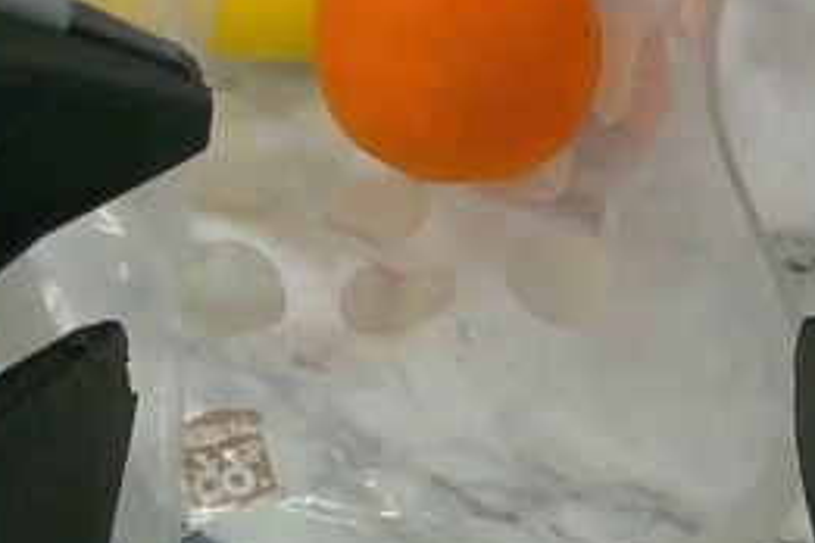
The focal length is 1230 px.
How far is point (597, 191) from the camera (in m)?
0.358
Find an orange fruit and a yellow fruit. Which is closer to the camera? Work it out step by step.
Orange fruit: at (460, 76), depth ~ 28.7 cm
Yellow fruit: at (266, 14), depth ~ 34.6 cm
Comparison: 28.7 < 34.6
Answer: orange fruit
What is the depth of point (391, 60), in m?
0.288
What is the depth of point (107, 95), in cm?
15.4
